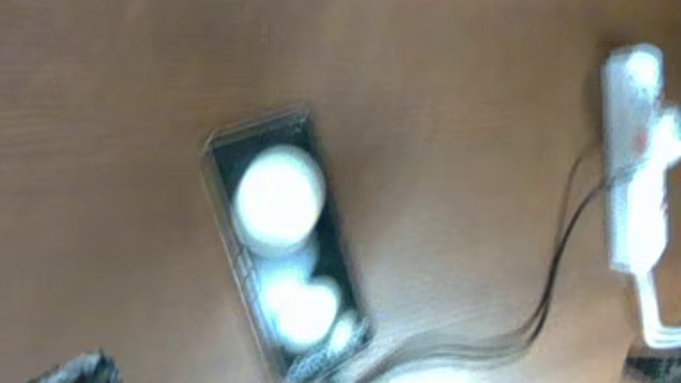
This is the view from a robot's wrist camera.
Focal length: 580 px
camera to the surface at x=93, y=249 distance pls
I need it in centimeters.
~31.0 cm.
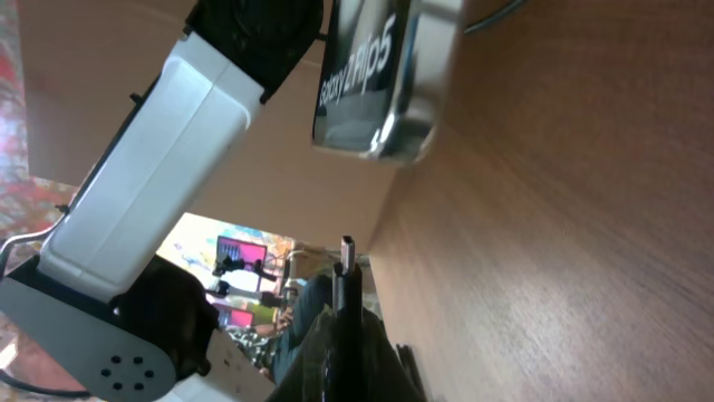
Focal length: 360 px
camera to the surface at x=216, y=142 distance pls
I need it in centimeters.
~21.6 cm.
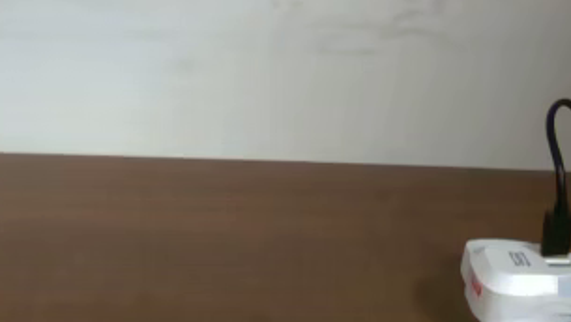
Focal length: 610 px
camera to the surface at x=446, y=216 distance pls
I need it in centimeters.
~53.5 cm.
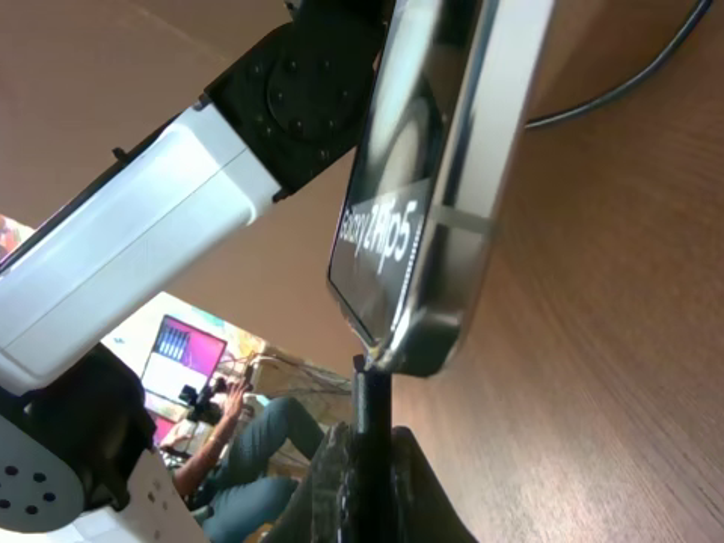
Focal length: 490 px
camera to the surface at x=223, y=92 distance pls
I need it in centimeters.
~21.4 cm.
